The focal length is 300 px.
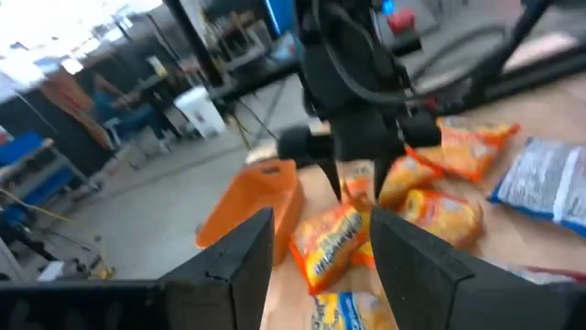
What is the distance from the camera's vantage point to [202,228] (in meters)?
0.499

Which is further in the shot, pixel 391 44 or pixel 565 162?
pixel 391 44

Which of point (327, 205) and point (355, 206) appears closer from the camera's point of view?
point (355, 206)

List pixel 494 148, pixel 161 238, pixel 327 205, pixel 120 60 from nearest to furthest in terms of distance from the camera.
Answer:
pixel 494 148
pixel 327 205
pixel 161 238
pixel 120 60

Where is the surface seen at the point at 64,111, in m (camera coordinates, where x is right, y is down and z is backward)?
(-3.606, -0.876, -4.580)

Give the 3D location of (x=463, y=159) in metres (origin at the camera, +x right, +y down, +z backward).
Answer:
(0.241, -0.011, -0.423)

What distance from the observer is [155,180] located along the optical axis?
3933 millimetres

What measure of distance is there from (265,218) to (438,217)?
317mm

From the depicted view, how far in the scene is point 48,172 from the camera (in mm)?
4106

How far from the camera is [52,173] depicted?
415.9 cm

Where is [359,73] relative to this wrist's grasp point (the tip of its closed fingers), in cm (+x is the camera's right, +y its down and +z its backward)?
(4.2, -9.6, -13.4)

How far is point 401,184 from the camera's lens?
438mm

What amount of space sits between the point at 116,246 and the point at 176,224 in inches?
29.62

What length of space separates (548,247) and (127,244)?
3.180 metres

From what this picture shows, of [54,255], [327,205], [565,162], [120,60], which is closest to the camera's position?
[565,162]

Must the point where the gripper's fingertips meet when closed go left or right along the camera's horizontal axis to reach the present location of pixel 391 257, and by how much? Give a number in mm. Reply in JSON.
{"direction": "right", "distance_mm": 18}

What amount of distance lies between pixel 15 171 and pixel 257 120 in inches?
125.30

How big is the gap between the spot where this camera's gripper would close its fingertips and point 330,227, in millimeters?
305

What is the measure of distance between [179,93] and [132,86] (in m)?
0.730

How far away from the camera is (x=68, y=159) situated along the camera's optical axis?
14.720ft

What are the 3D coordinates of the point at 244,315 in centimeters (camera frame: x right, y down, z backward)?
(-1.2, 3.4, -6.8)

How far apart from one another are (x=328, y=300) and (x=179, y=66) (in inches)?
196.32

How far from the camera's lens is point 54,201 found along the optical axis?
441.9 centimetres

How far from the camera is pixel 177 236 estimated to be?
97.58 inches

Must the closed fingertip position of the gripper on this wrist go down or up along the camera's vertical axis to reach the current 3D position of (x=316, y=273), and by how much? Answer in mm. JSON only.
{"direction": "down", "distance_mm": 118}

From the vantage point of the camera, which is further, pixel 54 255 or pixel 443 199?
pixel 54 255

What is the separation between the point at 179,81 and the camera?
4615mm
